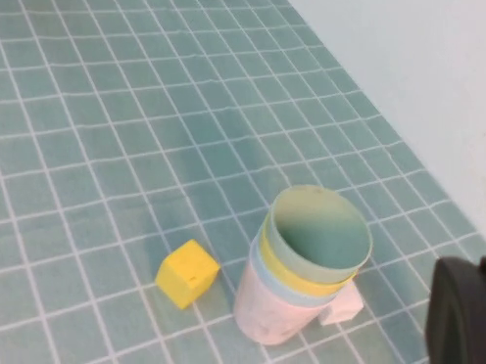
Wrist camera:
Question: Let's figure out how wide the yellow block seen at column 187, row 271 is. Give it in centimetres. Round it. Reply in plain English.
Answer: 5 cm wide.

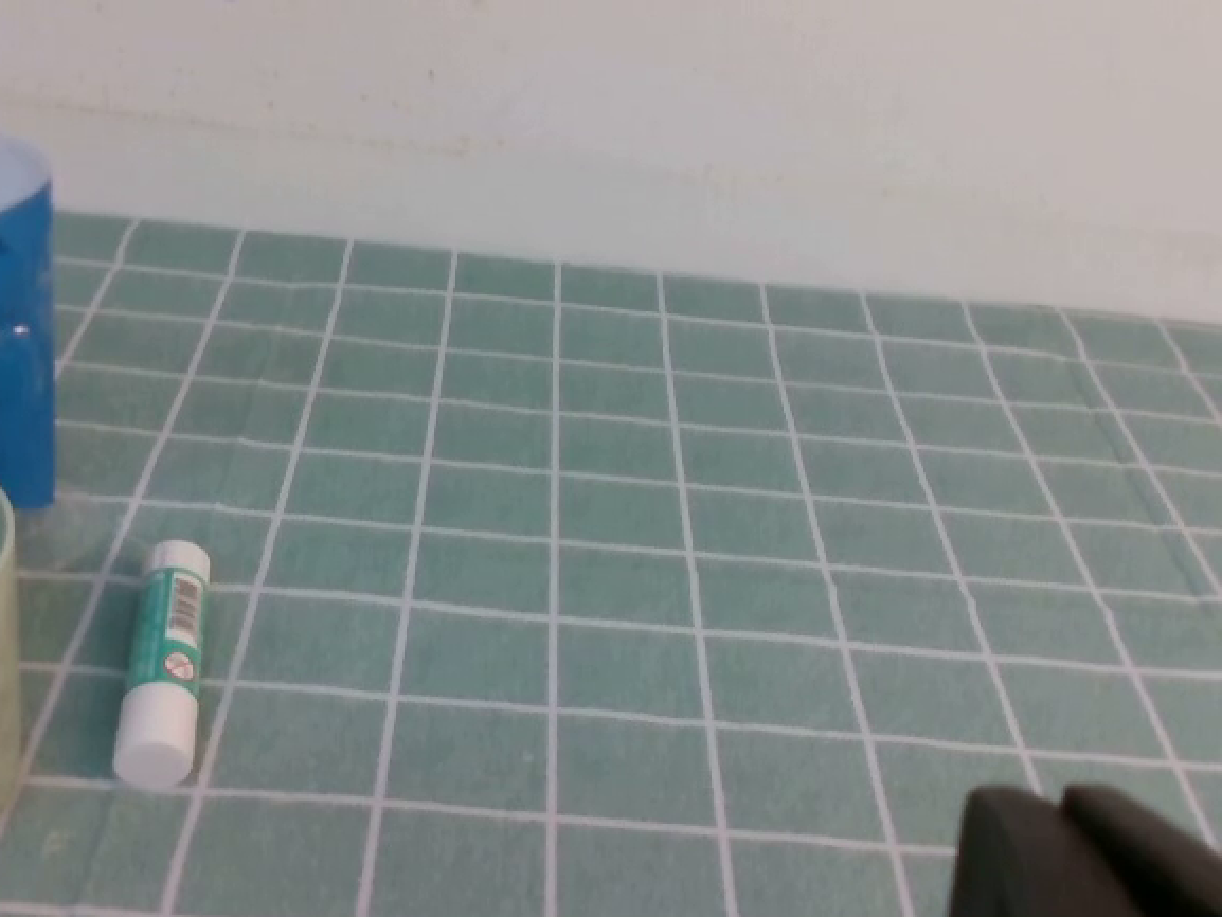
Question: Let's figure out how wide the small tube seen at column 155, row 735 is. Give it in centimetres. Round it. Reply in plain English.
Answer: 2 cm wide.

